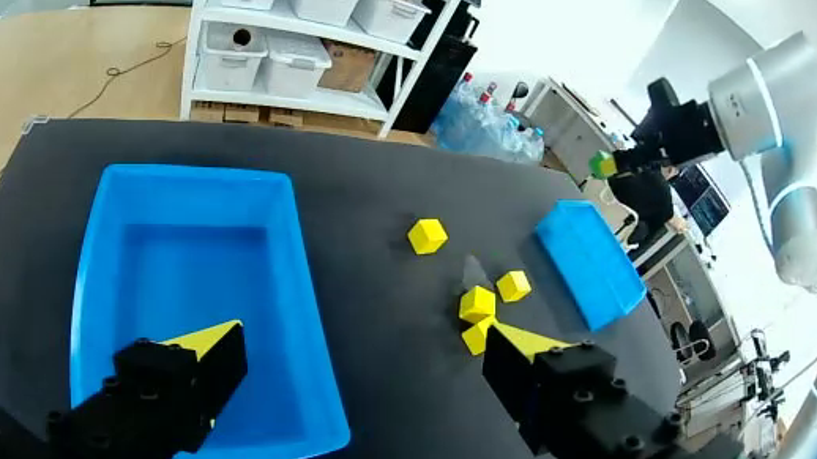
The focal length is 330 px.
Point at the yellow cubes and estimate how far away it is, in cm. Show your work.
Position in the image: (428, 234)
Opposite edges: (410, 244), (444, 227)
Apparent size = sqrt((444 - 410)^2 + (244 - 227)^2) = 38 px
Real size ≈ 4.6 cm
Depth = focal length * real size / apparent size = 330 * 4.6 / 38 = 39.9 cm
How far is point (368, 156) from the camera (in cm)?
48.6
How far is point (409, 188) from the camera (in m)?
0.477
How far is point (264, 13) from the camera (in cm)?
118.9
